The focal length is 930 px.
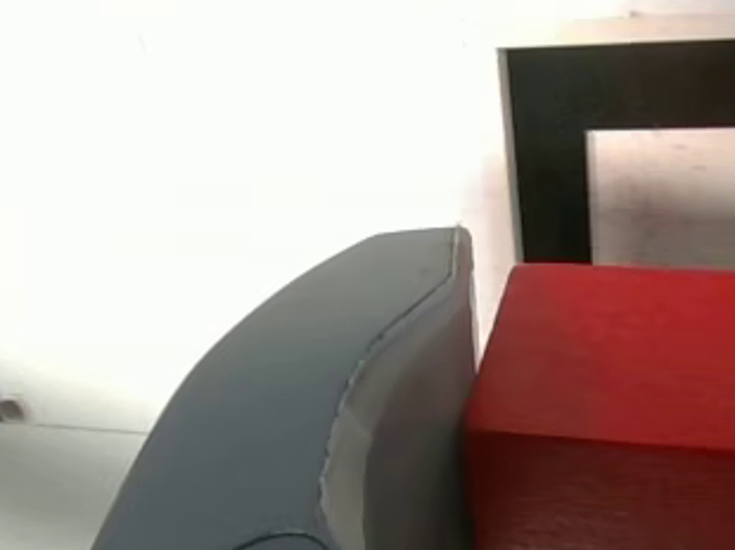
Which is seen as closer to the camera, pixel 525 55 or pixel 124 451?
pixel 525 55

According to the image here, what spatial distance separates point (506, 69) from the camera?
0.20 m

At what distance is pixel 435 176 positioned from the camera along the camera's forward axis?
0.697 feet

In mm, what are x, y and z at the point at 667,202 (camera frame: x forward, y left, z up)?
(197, -65, 16)

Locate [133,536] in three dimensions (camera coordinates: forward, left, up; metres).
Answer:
(0.078, 0.019, -0.022)

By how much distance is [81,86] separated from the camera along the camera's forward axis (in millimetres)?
232

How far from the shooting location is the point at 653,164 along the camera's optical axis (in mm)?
194

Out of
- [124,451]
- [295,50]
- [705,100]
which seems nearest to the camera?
[705,100]

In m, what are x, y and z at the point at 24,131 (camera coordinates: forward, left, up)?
(0.244, 0.085, 0.036)

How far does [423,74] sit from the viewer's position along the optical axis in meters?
0.20

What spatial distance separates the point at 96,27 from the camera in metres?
0.22

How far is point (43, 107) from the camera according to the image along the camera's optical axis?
239mm

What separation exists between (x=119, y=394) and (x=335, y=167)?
107 millimetres

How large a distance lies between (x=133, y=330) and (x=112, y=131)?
0.192ft

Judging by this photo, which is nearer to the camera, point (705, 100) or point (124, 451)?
point (705, 100)

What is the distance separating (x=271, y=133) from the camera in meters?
0.22

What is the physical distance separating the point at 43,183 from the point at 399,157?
9.8 centimetres

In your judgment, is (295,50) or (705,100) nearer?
(705,100)

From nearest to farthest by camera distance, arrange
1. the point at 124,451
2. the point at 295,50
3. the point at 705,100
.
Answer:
the point at 705,100 → the point at 295,50 → the point at 124,451

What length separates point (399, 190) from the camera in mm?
217

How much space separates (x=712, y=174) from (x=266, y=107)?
0.10 meters

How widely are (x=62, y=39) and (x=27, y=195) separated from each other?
0.154 ft
